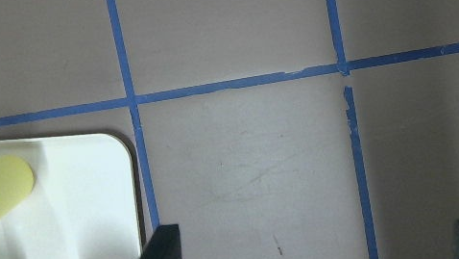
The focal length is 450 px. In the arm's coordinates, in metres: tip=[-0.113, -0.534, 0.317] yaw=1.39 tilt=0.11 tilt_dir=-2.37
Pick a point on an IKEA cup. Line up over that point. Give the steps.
IKEA cup: at (1, 180)
Going straight down, the gripper lands at: (321, 109)
Gap right in the image ≈ -0.339 m
Gap up in the image ≈ -0.064 m
Image right, in the arm's axes = (cos(yaw), sin(yaw)) = (cos(1.39), sin(1.39)) = (0.180, 0.984)
Image up, in the arm's axes = (-sin(yaw), cos(yaw)) = (-0.984, 0.180)
Move = gap right × image right + gap up × image up = -0.339 × (0.180, 0.984) + (-0.064) × (-0.984, 0.180) = (0.002, -0.345) m
New position = tip + move = (-0.113, -0.534) + (0.002, -0.345) = (-0.111, -0.879) m
Distance to move = √(0.002² + (-0.345)²) = 0.345 m
Lined up already (within 0.02 m)? 0.345 ≥ 0.02, so no
